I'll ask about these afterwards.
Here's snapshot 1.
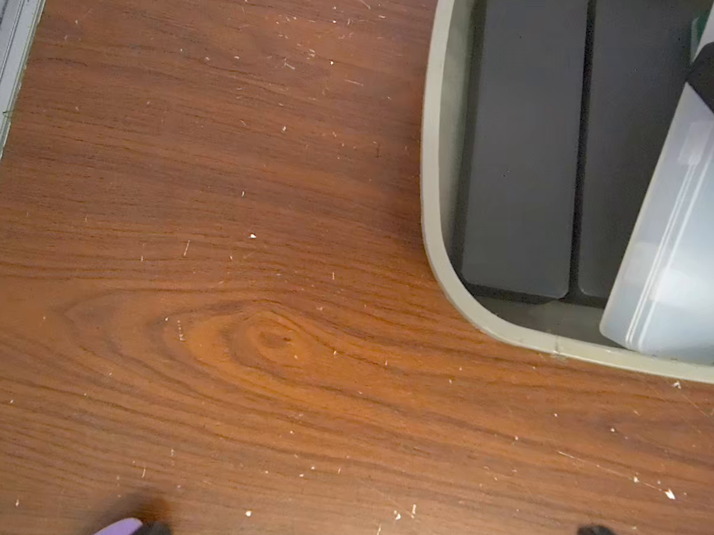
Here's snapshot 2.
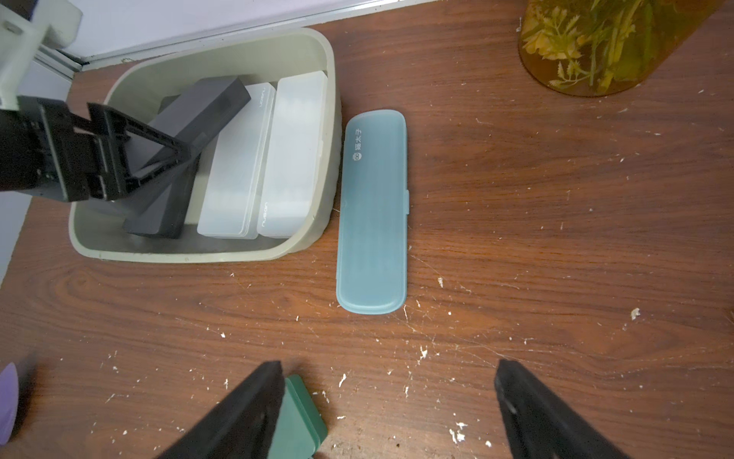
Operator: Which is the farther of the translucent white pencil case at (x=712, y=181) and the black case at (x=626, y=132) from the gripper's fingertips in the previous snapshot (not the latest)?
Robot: The black case
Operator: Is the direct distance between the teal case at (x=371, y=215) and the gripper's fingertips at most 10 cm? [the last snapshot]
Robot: No
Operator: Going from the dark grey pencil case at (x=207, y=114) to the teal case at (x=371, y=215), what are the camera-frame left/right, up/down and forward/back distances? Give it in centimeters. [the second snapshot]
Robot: Right: 20.9 cm / down: 12.0 cm / back: 4.2 cm
